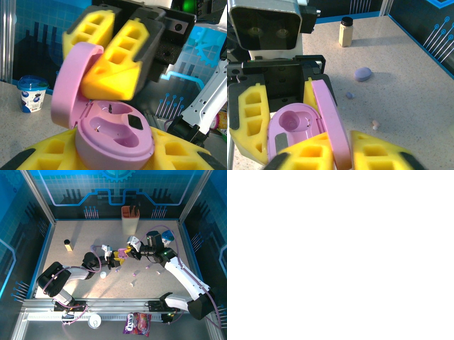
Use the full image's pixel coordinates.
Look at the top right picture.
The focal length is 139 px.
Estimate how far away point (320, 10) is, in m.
0.68
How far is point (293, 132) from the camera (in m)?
0.10
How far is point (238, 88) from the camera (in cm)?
11.0
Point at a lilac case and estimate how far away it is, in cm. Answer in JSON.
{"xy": [362, 74], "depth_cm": 45.1}
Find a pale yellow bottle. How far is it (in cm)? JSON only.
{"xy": [345, 32], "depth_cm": 51.2}
